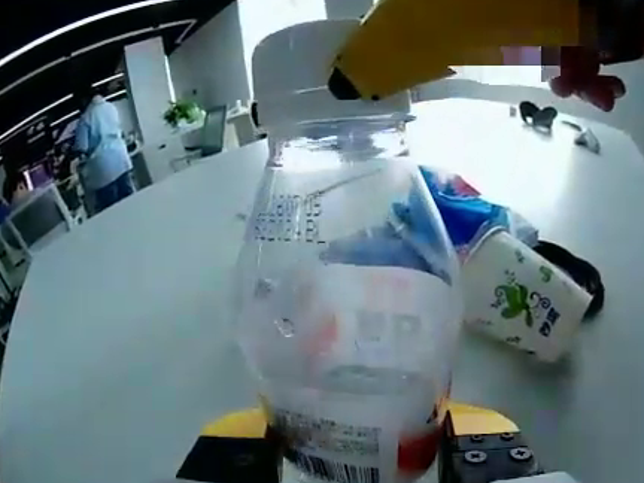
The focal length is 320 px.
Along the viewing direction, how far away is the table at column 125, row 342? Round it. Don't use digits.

twenty-five centimetres

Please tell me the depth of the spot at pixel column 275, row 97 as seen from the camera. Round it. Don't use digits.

seven centimetres

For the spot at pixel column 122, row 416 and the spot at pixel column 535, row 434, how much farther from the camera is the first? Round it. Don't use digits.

six centimetres

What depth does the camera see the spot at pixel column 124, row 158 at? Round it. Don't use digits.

two hundred three centimetres

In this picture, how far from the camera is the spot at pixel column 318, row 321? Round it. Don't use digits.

seven centimetres

